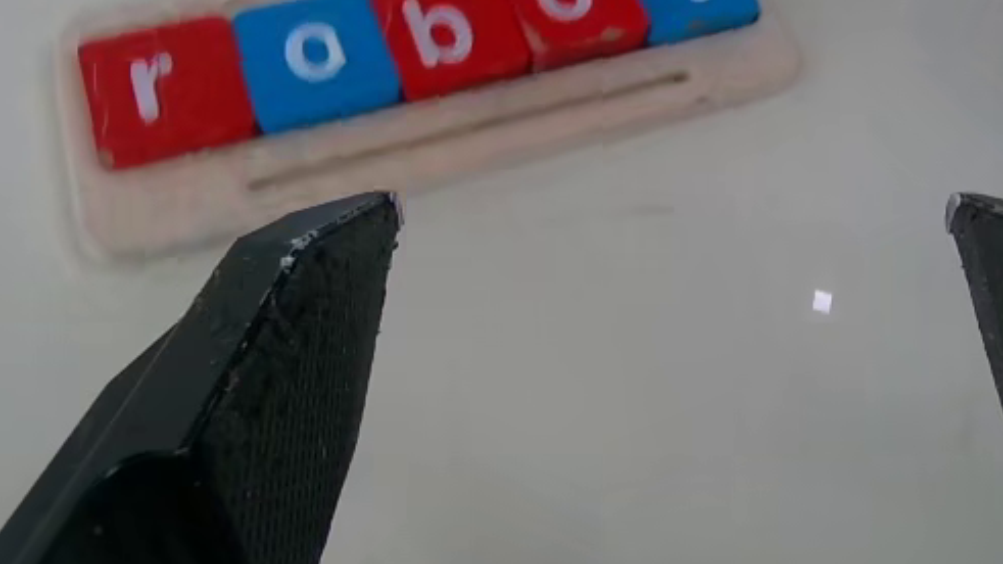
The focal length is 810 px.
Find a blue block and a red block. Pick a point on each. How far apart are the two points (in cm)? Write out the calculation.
Blue block: at (319, 66), depth: about 17.2 cm
Red block: at (164, 86), depth: about 16.4 cm
Difference in the image plane: about 3.0 cm
Depth difference = 17.2 - 16.4 = 0.8 cm
Distance = sqrt(difference in the image plane^2 + depth difference^2) = sqrt(3.0^2 + 0.8^2) = 3.1 cm
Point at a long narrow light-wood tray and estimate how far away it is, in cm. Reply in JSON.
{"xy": [409, 148], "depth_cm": 17.4}
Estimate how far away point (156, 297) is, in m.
0.152
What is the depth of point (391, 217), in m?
0.099
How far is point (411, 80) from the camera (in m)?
0.175
